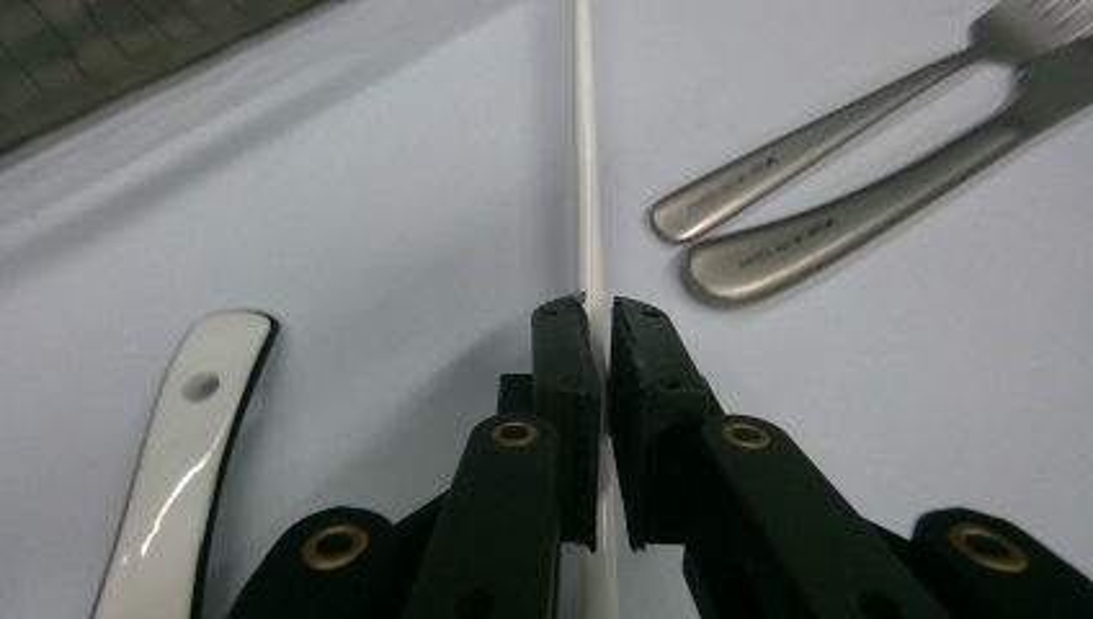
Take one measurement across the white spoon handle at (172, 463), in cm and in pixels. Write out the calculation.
Actual size ≈ 1.5 cm
Opposite edges: (142, 454), (219, 477)
Apparent size = √((219 − 142)² + (477 − 454)²) = 80 px
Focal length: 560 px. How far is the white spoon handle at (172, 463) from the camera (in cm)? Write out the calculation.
Distance from the camera = focal length × actual size ÷ apparent size = 560 × 1.5 ÷ 80 = 10.5 cm
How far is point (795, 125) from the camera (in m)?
0.156
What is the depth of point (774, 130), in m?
0.154
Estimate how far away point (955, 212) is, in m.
0.147
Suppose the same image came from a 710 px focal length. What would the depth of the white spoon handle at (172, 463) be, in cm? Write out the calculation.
Distance from the camera = focal length × actual size ÷ apparent size = 710 × 1.5 ÷ 80 = 13.3 cm
